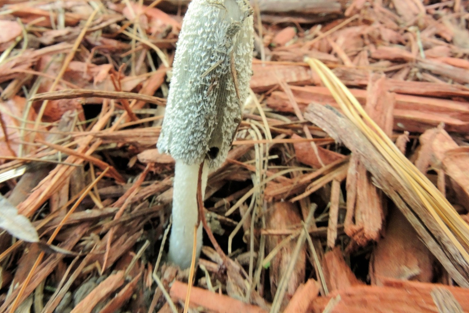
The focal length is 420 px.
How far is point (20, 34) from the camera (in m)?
0.188
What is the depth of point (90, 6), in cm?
20.8
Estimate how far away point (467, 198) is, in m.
0.124
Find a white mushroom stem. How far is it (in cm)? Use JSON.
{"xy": [186, 212], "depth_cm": 13.3}
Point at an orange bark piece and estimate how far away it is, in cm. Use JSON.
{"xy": [400, 253], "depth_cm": 11.9}
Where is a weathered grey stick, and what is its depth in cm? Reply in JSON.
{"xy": [304, 1], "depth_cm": 21.4}
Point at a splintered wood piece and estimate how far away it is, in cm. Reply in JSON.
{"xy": [360, 179], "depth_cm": 13.2}
